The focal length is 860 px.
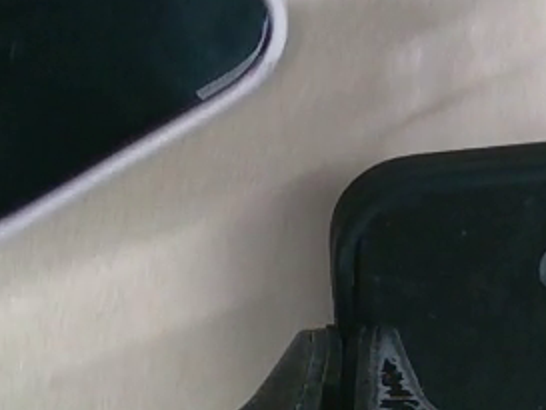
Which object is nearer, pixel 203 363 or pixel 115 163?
pixel 115 163

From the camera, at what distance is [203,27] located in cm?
15.0

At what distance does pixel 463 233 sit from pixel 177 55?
0.057 metres

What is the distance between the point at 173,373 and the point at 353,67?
7.6cm

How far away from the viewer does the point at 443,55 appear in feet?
0.587

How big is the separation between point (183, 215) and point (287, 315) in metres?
0.035

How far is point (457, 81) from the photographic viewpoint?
0.600 ft

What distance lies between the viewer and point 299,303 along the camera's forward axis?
193mm

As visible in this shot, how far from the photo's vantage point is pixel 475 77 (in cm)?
18.4

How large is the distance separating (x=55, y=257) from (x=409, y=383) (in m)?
0.086

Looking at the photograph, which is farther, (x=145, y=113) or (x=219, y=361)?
(x=219, y=361)

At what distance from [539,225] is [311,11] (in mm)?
61

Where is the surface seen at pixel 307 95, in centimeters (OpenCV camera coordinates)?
(0.7, -2.2, 17.4)

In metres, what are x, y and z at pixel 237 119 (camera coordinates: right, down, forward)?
(-0.006, -0.017, 0.172)

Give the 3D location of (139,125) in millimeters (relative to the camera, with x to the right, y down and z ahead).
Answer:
(-23, -14, 154)

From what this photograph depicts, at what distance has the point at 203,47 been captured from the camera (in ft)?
0.497

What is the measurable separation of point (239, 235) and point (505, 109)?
0.066m

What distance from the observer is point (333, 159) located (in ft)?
0.595

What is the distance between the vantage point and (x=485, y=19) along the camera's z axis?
0.179 m

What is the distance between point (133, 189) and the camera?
171mm
